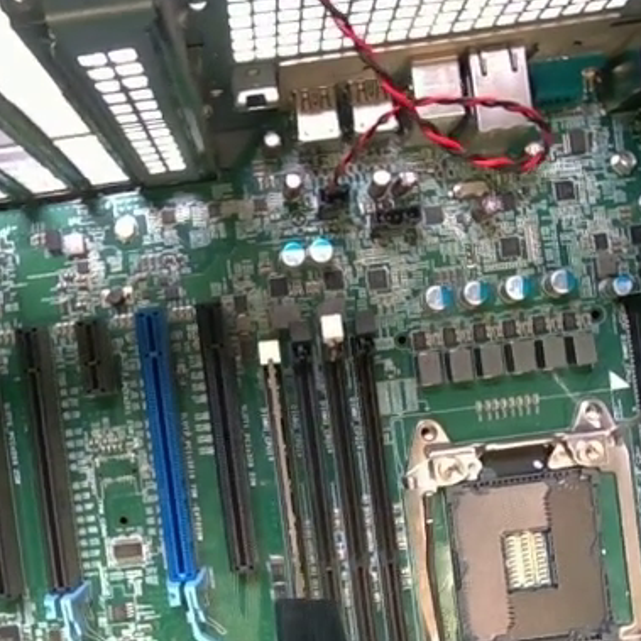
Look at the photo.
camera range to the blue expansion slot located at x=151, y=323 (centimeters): 22.2
